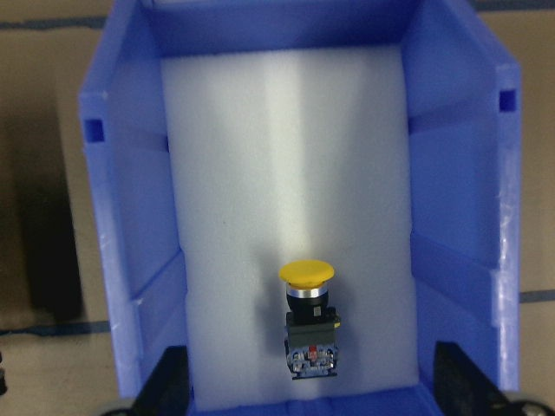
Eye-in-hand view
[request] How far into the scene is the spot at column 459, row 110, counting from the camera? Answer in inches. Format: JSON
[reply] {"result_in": 9.0}
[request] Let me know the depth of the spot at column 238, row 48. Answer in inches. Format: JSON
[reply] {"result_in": 11.1}
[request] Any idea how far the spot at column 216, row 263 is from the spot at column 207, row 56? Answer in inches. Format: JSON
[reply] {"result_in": 5.9}
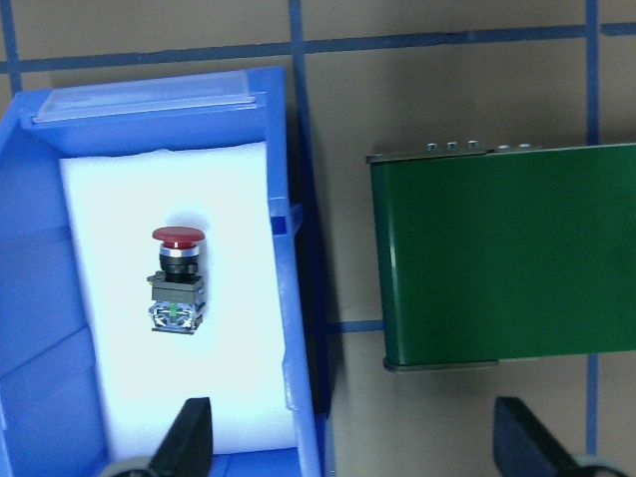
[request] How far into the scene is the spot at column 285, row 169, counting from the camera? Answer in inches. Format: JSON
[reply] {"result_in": 10.8}
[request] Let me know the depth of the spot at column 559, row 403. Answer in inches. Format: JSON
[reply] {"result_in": 16.4}
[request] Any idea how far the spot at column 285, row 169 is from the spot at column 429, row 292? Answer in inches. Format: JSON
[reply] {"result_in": 5.6}
